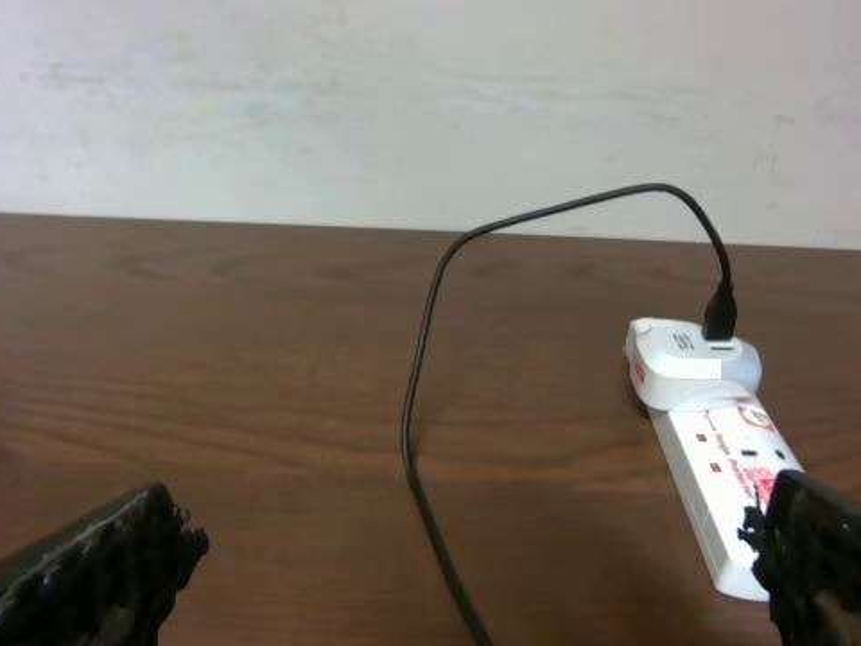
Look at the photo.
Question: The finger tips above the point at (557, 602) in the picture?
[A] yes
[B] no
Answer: A

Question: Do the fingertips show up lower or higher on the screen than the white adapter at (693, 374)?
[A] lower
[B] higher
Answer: A

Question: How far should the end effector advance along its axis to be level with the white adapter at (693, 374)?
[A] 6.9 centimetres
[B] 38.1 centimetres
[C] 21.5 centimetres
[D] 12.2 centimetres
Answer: C

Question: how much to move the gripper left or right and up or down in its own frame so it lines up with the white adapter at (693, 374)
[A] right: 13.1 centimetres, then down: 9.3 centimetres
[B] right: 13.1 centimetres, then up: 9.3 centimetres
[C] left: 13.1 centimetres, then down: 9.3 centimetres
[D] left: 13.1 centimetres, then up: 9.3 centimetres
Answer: A

